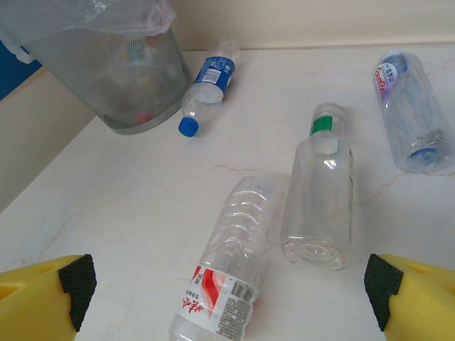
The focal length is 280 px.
Q1. Would the camera flash's light be weaker by the time it reached the red-labelled bottle at pixel (234, 270) than at the blue-labelled bottle at pixel (207, 79)?
A1. No

Q2. Camera's view: is rightward or leftward the way to push the red-labelled bottle at pixel (234, 270) so it ends up touching the purple-labelled bottle at pixel (412, 110)?
A2. Rightward

Q3. Is it wrong to say the blue-labelled bottle at pixel (207, 79) isn't to the left of the purple-labelled bottle at pixel (412, 110)?
A3. Yes

Q4. Would it be wrong to say the part of the bin at pixel (106, 71) is in the left half of the picture?
A4. No

